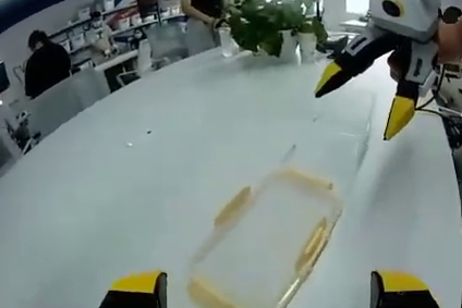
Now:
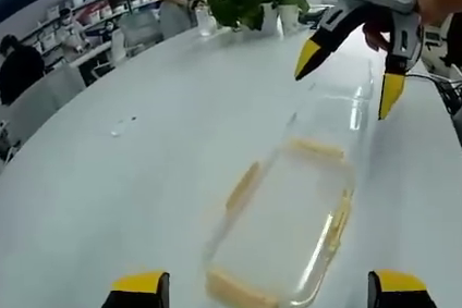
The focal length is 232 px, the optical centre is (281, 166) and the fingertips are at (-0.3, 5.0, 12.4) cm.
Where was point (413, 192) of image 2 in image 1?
[396, 225]
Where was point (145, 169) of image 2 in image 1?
[152, 179]
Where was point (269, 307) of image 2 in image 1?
out of view
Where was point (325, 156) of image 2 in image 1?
[314, 186]
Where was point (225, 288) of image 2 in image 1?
[203, 295]
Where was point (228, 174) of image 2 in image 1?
[223, 194]
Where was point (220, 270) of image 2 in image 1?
[201, 278]
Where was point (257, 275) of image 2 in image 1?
[234, 287]
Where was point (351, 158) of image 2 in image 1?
[339, 189]
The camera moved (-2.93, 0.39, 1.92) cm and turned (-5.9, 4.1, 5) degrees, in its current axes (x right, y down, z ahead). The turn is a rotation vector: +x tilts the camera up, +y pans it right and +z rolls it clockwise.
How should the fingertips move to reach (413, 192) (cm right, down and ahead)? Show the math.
Same point in image 1: (396, 225)
Lens distortion: too large to triangulate
Estimated depth ≈ 22.8 cm
Right of the camera ≈ 14.7 cm
Down from the camera ≈ 2.8 cm
Offset = (right, down, depth) - fingertips = (14.7, 2.8, 22.8) - (-0.3, 5.0, 12.4) = (15.0, -2.2, 10.4) cm
Between the fingers? no
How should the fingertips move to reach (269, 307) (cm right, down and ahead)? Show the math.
Same point in image 1: out of view, so can't triangulate
Estimated depth ≈ 16.0 cm
Right of the camera ≈ -1.0 cm
Down from the camera ≈ 11.2 cm
Offset = (right, down, depth) - fingertips = (-1.0, 11.2, 16.0) - (-0.3, 5.0, 12.4) = (-0.7, 6.2, 3.6) cm
Between the fingers? no
